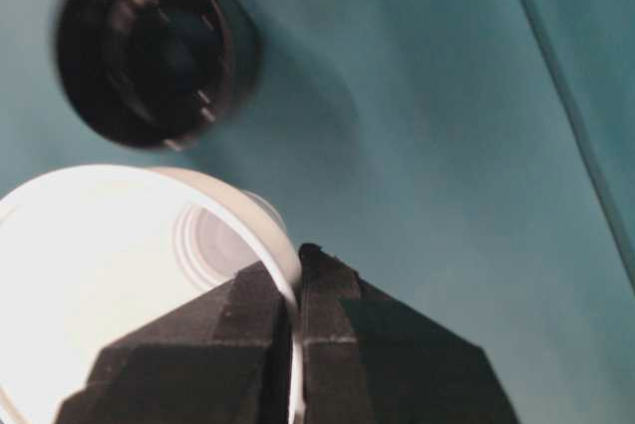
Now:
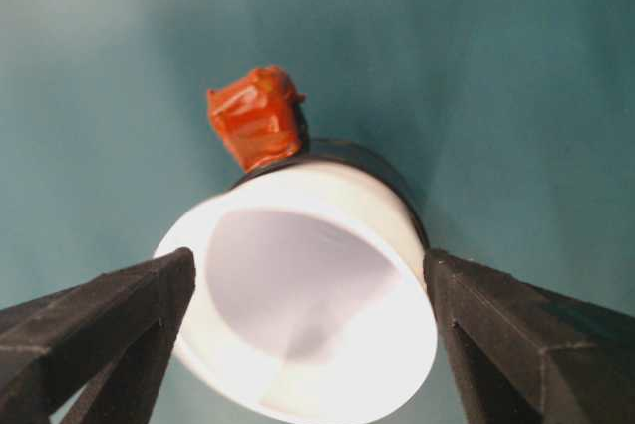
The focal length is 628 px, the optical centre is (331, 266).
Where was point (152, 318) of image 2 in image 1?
on the gripper
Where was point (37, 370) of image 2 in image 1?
on the gripper
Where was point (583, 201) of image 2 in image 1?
[416, 13]
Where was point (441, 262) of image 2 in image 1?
on the gripper
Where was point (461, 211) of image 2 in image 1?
[314, 40]
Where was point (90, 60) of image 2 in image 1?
out of view
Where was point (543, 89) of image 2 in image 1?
out of view
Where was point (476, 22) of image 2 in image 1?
out of view
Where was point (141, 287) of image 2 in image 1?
on the gripper
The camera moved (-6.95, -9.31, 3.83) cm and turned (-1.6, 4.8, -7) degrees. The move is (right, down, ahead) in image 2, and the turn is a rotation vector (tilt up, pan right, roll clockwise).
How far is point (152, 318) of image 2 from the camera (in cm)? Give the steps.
Match in image 1: it moves with the camera, so can't triangulate
Estimated depth ≈ 9.9 cm
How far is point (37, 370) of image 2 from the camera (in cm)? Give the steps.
Match in image 1: it moves with the camera, so can't triangulate
Estimated depth ≈ 6.4 cm
